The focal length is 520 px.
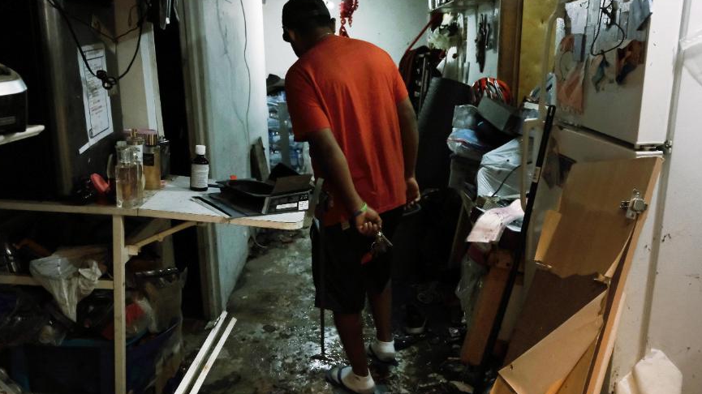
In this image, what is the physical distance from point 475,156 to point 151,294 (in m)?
1.94

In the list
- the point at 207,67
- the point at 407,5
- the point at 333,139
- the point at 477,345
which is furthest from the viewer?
the point at 407,5

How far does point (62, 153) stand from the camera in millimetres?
1667

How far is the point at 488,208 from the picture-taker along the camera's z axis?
2.36 metres

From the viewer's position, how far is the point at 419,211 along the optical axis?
121 inches

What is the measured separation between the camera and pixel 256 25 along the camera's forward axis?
4265mm

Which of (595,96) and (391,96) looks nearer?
(595,96)

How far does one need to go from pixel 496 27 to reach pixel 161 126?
87.0 inches

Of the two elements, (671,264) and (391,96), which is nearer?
(671,264)

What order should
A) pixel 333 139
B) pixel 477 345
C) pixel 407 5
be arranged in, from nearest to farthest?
pixel 333 139 → pixel 477 345 → pixel 407 5

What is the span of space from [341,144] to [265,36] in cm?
460

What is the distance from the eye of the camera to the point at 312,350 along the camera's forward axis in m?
2.57

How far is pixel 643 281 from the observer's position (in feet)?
4.76

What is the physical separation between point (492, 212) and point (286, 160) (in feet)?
11.7

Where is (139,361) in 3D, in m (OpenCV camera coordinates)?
(-0.78, 0.60, 1.95)

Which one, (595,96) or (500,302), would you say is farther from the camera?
(500,302)

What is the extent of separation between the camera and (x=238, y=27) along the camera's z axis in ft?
11.7

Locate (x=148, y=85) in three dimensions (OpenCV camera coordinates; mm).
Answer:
(-823, -456, 2118)

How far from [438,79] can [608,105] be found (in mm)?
2275

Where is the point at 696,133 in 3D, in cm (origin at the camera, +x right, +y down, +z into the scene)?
(89, -16, 132)

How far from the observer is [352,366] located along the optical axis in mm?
2225

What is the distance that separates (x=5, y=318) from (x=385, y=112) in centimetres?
148

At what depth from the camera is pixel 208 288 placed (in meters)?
2.82
